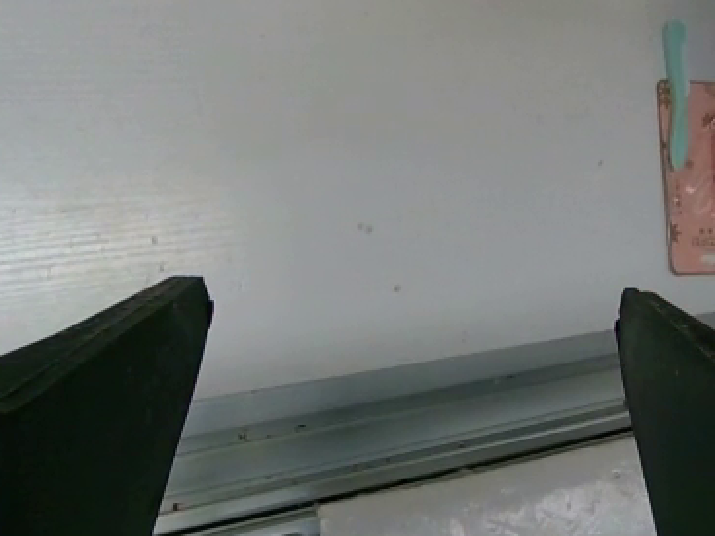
Can you tell how far the spot at pixel (x=380, y=533) is from the camera, in mm? Digits only.
=> 442
Estimate depth: the spot at pixel (x=460, y=26). In mm, please. Digits only.
=> 472
Is the spot at pixel (x=141, y=180) more distant from the camera than 200 mm?
=> Yes.
What is the depth value of the spot at pixel (x=16, y=131), in mm? Digits only.
=> 418
Please determine how far apart the spot at pixel (x=445, y=361) and the spot at pixel (x=460, y=26) are. In mm, please. Digits only.
=> 210
Now find how far the spot at pixel (x=141, y=180) is from the spot at pixel (x=548, y=12). In mm, please. Digits only.
=> 276
the depth at the spot at pixel (x=548, y=12), in mm? Digits only.
=> 485
